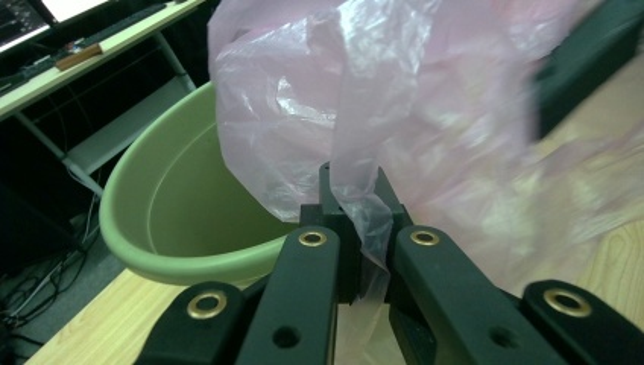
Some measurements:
nearer to lens (the point at 231,152 / the point at 327,352) - the point at 327,352
camera range to the point at 251,76 - 17 cm
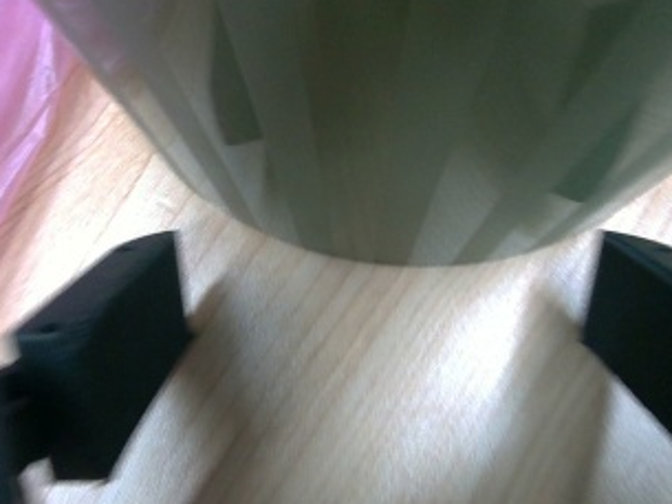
nearer to lens (the point at 45,285 / the point at 250,139) - the point at 250,139
camera range to the point at 254,229 - 11 cm
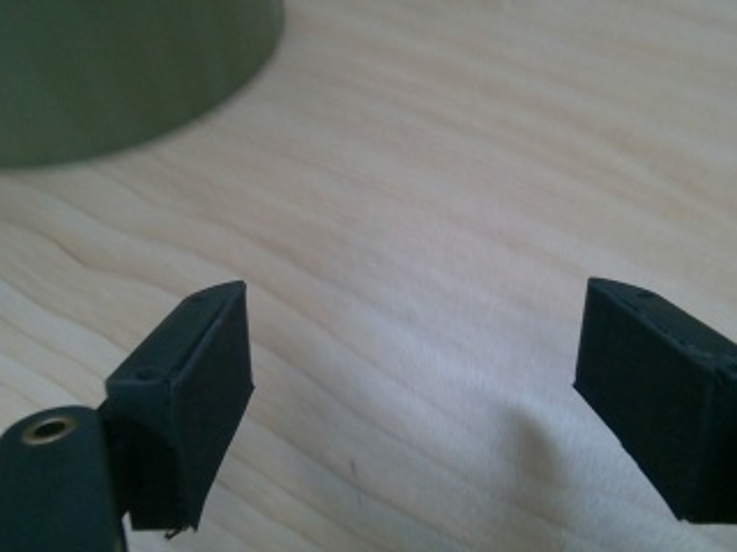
nearer to lens (the point at 213,226 / the point at 719,410) - the point at 719,410
camera range to the point at 86,293 - 14 cm
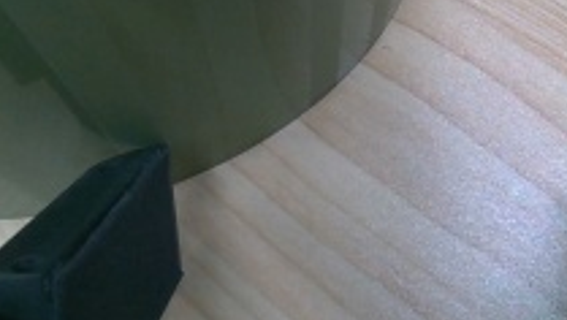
nearer to lens (the point at 543,55 / the point at 120,204) - the point at 120,204
camera range to the point at 150,39 - 7 cm
